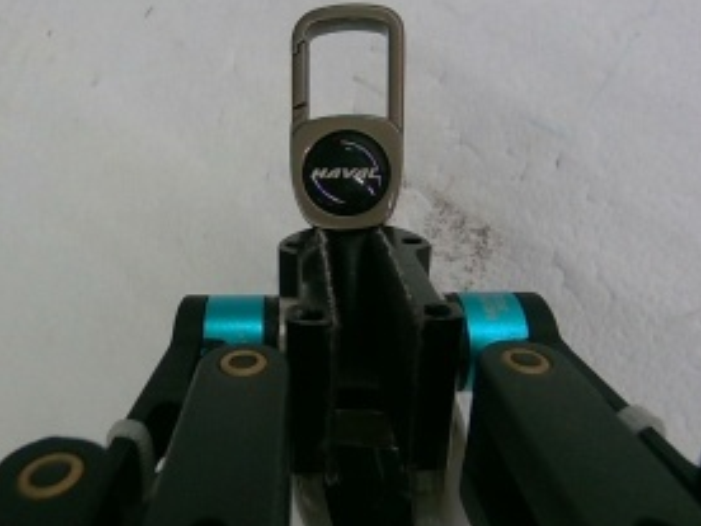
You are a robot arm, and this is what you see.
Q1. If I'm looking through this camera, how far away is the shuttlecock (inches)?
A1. Not in this picture.

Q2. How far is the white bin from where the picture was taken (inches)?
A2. Can't see any white bin.

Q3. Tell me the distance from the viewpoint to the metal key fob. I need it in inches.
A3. 3

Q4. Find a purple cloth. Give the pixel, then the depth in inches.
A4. Not in this picture.

